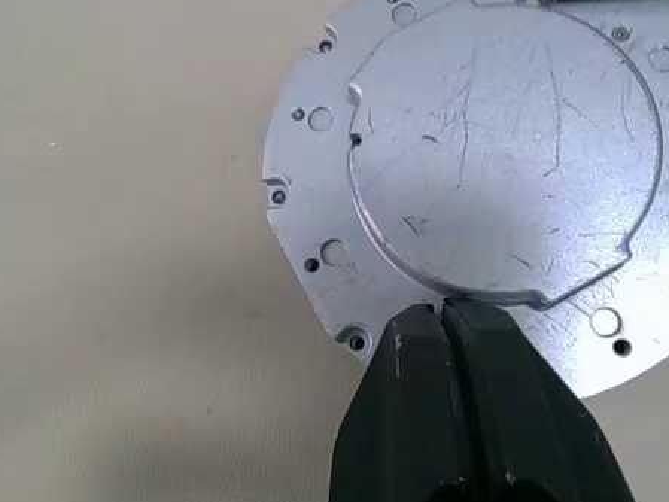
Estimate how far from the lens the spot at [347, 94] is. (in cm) about 12cm
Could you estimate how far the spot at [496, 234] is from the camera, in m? about 0.10m
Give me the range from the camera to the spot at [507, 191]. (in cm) about 11cm
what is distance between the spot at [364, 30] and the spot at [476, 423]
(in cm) about 9cm
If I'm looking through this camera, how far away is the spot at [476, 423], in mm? about 65mm
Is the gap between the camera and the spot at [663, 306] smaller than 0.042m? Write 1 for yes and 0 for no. 0
